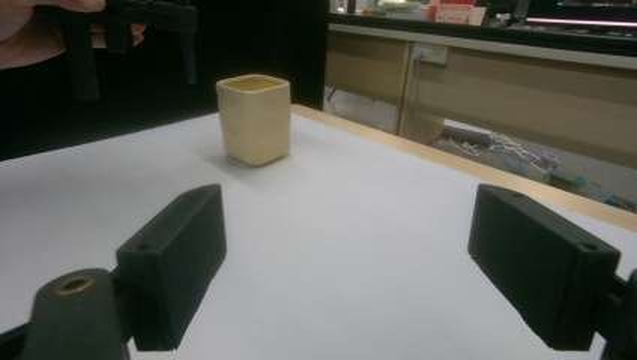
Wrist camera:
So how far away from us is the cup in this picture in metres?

approximately 0.421 m

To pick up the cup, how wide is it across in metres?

approximately 0.096 m

